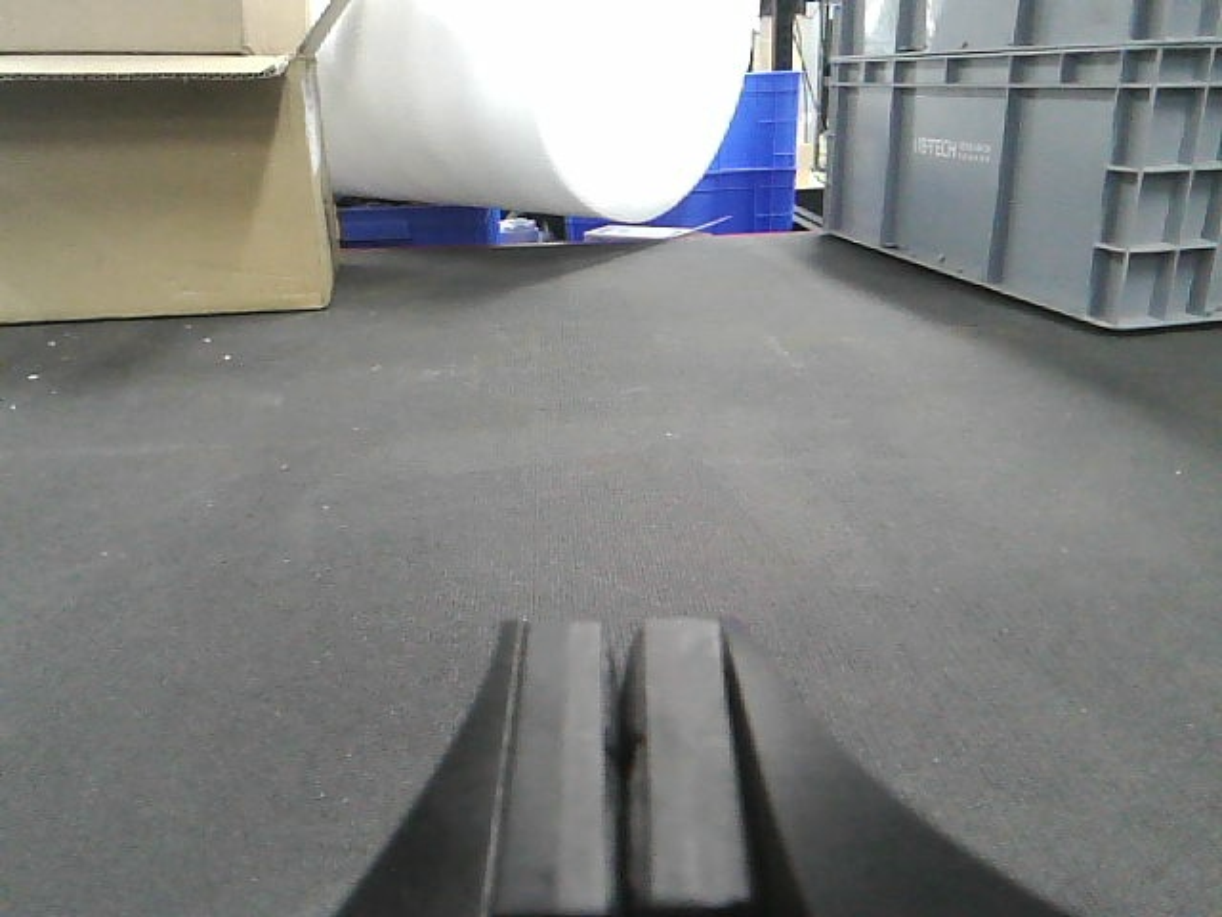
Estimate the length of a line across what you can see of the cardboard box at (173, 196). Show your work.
True size ≈ 24.9 cm
Opposite edges: (168, 56), (179, 314)
Apparent size = sqrt((179 - 168)^2 + (314 - 56)^2) = 258 px
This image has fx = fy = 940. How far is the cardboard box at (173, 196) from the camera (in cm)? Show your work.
Depth = focal length * true size / apparent size = 940 * 24.9 / 258 = 90.7 cm
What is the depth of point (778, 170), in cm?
158.9
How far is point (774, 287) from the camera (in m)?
1.018
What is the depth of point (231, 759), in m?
0.338
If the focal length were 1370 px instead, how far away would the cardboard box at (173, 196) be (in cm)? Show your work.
Depth = focal length * true size / apparent size = 1370 * 24.9 / 258 = 132.2 cm
